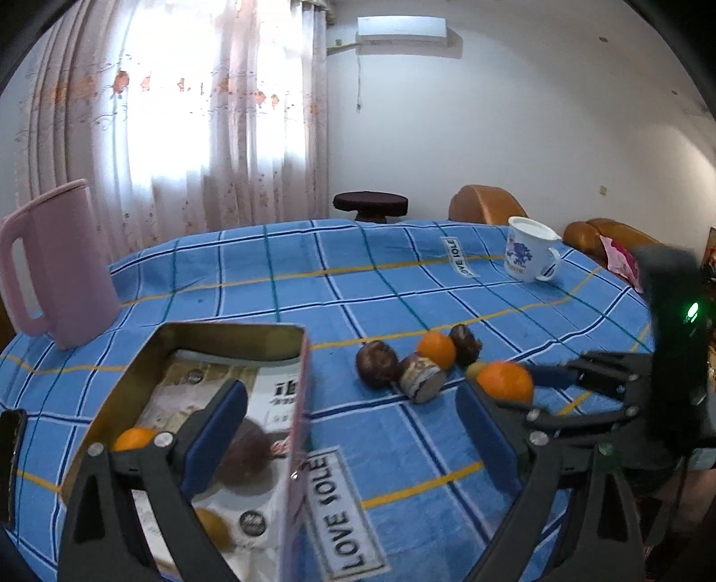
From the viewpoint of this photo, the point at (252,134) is 50.5 in away.
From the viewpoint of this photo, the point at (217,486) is 5.3 in away.
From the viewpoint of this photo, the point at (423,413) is 7.8 in away.
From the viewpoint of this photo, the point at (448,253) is 17.4 in away.
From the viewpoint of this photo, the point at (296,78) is 58.6 in away.
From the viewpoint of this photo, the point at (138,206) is 30.4 in away.
